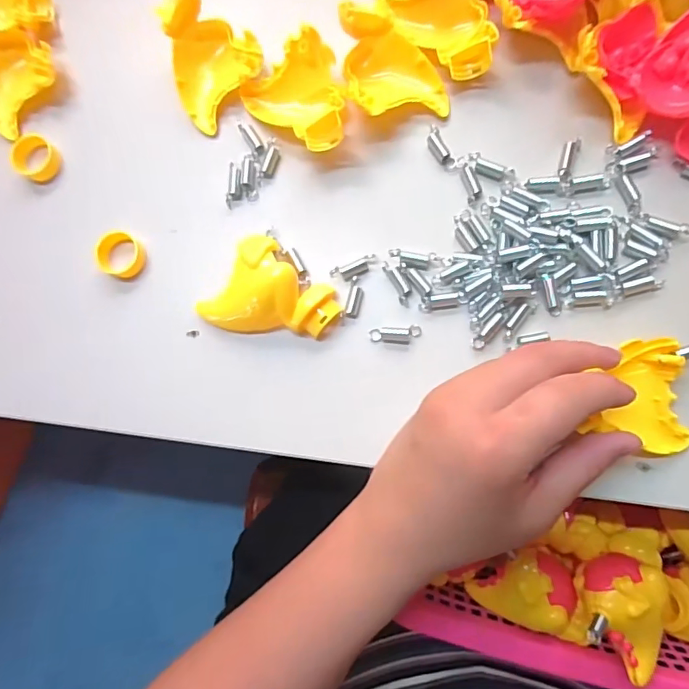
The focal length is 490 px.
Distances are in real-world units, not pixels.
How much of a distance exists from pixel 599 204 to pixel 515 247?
5.3cm

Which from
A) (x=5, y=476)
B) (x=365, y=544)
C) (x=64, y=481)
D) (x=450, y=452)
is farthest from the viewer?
(x=64, y=481)

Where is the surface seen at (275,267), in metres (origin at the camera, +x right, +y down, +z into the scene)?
(-0.036, -0.041, 0.261)

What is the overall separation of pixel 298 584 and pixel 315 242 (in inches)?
7.39

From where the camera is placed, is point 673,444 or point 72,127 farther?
point 72,127

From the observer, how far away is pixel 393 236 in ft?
0.927

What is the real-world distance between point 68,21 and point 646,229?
369mm

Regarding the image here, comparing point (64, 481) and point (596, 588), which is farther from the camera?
point (64, 481)

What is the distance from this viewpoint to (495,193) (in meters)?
0.277

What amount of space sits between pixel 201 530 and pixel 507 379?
1.289 meters

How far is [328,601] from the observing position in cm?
24.7

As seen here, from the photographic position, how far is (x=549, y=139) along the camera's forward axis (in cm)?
27.8

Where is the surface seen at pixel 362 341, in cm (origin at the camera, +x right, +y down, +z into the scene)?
(1.0, -0.2, 27.7)

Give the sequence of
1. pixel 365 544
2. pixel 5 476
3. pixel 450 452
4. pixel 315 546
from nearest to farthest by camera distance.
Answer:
pixel 450 452
pixel 365 544
pixel 315 546
pixel 5 476

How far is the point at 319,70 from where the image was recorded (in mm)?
284

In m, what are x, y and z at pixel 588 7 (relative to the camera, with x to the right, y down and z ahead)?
(0.137, -0.189, 0.276)

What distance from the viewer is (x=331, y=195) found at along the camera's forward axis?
290 millimetres

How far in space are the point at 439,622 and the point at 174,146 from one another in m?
0.351

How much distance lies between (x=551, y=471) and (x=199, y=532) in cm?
127.7

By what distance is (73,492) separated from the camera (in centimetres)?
114.6

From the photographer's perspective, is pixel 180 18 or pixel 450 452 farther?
pixel 180 18

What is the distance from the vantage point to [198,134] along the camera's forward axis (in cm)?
29.8

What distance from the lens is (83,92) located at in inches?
12.21
